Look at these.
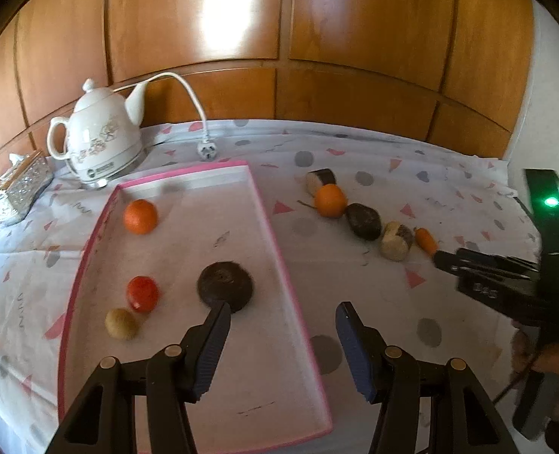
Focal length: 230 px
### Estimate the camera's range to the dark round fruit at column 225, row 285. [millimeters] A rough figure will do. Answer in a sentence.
The distance from the camera to the dark round fruit at column 225, row 285 is 162 millimeters.

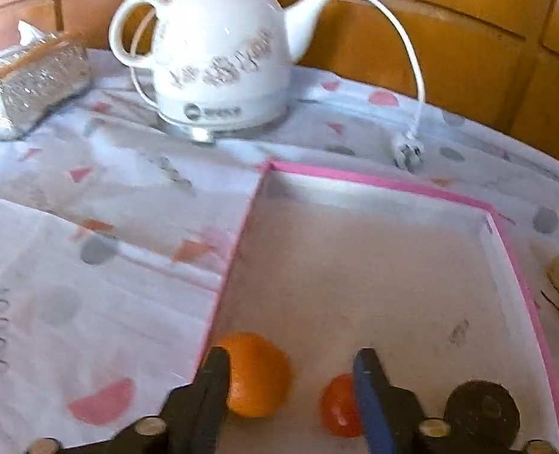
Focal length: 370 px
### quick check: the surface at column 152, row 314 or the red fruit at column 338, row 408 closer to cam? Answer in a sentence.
In this photo, of the surface at column 152, row 314 and the red fruit at column 338, row 408, the one closer to the camera is the red fruit at column 338, row 408.

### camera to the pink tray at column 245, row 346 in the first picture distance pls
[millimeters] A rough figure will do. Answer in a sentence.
From the lens, the pink tray at column 245, row 346 in the first picture is about 150 millimeters away.

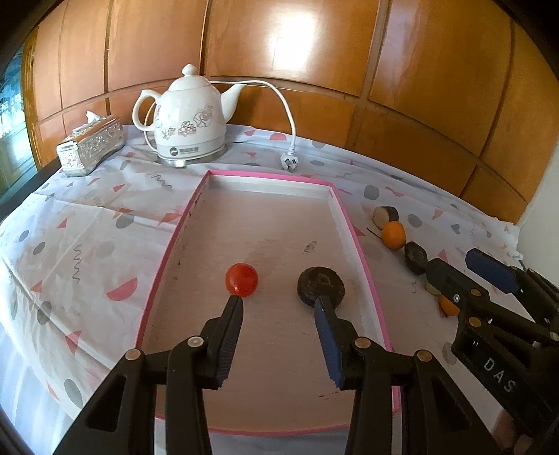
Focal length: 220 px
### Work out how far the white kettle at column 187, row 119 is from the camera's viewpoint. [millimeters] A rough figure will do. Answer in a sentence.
The distance from the camera to the white kettle at column 187, row 119 is 301 millimeters.

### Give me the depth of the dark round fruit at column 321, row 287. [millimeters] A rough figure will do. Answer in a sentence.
The dark round fruit at column 321, row 287 has a depth from the camera of 179 millimeters.

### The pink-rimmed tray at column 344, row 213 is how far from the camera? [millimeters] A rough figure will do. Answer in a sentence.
Measured from the camera, the pink-rimmed tray at column 344, row 213 is 256 millimeters away.

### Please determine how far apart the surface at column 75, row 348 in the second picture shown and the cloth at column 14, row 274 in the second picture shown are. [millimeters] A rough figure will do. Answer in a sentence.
The cloth at column 14, row 274 in the second picture shown lies at a distance from the surface at column 75, row 348 in the second picture shown of about 91 millimeters.

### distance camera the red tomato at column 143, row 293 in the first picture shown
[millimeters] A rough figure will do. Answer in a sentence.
The camera is separated from the red tomato at column 143, row 293 in the first picture shown by 154 millimeters.

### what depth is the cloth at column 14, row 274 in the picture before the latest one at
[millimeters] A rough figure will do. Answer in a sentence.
The camera sees the cloth at column 14, row 274 in the picture before the latest one at a depth of 214 millimeters.

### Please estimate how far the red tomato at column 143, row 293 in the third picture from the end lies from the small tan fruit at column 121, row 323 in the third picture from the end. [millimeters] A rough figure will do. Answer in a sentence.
Taking depth into account, the red tomato at column 143, row 293 in the third picture from the end and the small tan fruit at column 121, row 323 in the third picture from the end are 31 millimeters apart.

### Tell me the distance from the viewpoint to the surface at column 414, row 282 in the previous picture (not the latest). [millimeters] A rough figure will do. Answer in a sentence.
The range from the camera to the surface at column 414, row 282 in the previous picture (not the latest) is 232 millimeters.

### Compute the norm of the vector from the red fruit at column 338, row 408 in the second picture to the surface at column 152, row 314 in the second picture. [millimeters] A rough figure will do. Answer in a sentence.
As the crow flies, the red fruit at column 338, row 408 in the second picture to the surface at column 152, row 314 in the second picture is 120 millimeters.

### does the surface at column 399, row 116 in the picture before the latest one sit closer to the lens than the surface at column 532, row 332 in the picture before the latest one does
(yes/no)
no

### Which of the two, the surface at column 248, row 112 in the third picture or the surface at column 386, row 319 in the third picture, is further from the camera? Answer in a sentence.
Seen from the camera, of the surface at column 248, row 112 in the third picture and the surface at column 386, row 319 in the third picture the further one is the surface at column 248, row 112 in the third picture.

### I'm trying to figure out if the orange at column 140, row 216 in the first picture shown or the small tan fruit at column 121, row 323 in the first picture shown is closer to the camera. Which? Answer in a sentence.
Between the orange at column 140, row 216 in the first picture shown and the small tan fruit at column 121, row 323 in the first picture shown, the one closer to the camera is the small tan fruit.

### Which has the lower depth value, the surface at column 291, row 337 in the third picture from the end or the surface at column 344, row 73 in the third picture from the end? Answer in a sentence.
Of the surface at column 291, row 337 in the third picture from the end and the surface at column 344, row 73 in the third picture from the end, the one in front from the camera's view is the surface at column 291, row 337 in the third picture from the end.

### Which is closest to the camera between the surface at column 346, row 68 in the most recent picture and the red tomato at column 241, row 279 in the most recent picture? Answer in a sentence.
The surface at column 346, row 68 in the most recent picture and the red tomato at column 241, row 279 in the most recent picture differ in depth, and the closer of them is the red tomato at column 241, row 279 in the most recent picture.

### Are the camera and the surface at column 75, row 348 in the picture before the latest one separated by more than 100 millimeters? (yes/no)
yes

